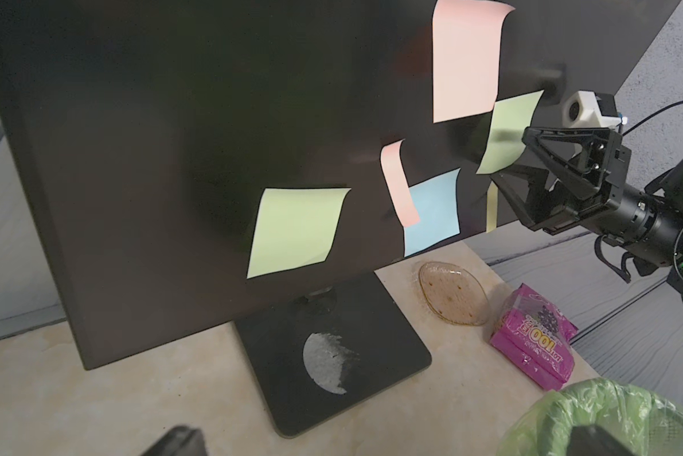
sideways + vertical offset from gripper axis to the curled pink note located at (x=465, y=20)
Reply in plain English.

The alignment correction needed for the curled pink note located at (x=465, y=20) in the end effector's frame is 2.7 in right and 3.0 in up.

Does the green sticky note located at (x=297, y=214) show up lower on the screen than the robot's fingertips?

No.

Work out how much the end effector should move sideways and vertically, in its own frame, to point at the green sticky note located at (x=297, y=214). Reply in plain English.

Aligning the claw with the green sticky note located at (x=297, y=214) in the gripper's own frame takes 2.2 in left and 2.1 in down.

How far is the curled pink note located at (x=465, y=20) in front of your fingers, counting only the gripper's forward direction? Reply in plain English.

Along the tool axis, the curled pink note located at (x=465, y=20) sits beyond the tool tip by 9.4 in.

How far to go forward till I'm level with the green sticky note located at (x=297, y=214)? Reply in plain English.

Projected onto the approach axis, the distance from the fingertips to the green sticky note located at (x=297, y=214) comes to 8.2 in.

